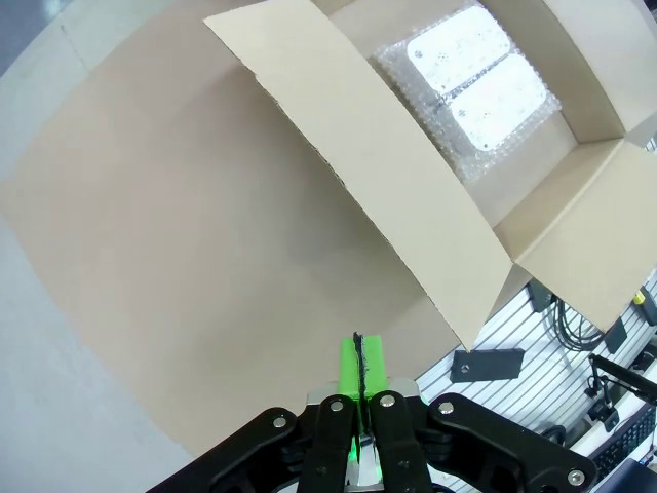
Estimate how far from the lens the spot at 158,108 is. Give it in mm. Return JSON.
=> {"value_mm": 398}
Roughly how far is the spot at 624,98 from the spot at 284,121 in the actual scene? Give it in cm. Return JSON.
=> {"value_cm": 43.1}
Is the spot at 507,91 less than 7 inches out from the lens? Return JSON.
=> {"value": false}
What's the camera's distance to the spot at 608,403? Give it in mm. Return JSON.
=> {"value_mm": 627}
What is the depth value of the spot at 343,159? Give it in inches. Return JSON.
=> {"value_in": 9.7}
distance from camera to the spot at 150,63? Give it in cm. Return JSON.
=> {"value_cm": 38.9}
